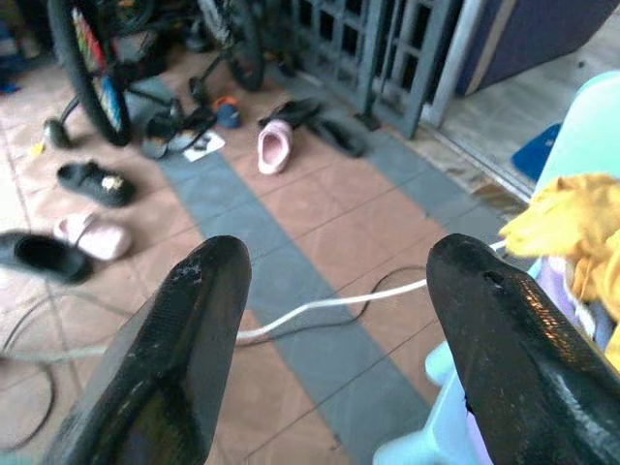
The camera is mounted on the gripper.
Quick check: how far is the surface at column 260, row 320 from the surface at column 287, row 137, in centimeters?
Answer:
roughly 56.9 centimeters
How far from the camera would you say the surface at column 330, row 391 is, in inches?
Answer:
roughly 32.4 inches
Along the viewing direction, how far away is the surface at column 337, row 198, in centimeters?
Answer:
roughly 113.5 centimeters
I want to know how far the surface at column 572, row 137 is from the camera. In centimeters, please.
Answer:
roughly 43.4 centimeters
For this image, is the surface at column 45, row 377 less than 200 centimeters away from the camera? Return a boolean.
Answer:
true
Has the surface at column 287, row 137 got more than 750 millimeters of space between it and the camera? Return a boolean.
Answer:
true
